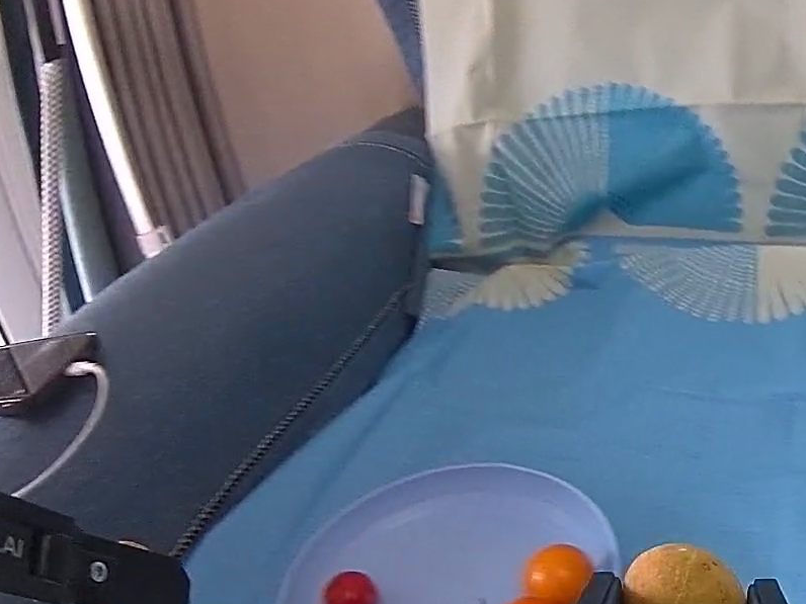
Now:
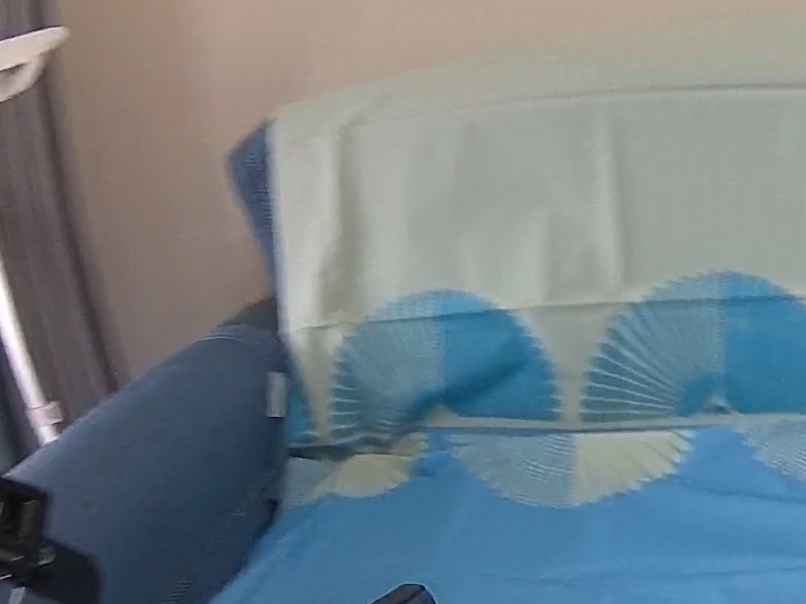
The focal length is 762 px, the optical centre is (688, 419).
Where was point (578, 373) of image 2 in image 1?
[765, 181]
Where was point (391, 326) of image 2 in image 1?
[553, 123]
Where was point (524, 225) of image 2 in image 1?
[706, 17]
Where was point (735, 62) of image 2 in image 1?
out of view
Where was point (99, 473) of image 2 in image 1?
[210, 280]
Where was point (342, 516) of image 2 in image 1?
[490, 329]
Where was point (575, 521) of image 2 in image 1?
[762, 338]
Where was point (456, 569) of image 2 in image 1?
[625, 385]
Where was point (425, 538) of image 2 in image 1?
[588, 352]
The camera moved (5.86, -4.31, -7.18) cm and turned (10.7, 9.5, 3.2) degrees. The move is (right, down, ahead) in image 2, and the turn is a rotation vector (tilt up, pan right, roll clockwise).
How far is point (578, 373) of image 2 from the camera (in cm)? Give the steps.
In image 1: (765, 181)
Lens distortion: too large to triangulate
Depth ≈ 76.7 cm
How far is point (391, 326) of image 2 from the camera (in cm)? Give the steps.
In image 1: (553, 123)
Lens distortion: too large to triangulate
Depth ≈ 74.5 cm
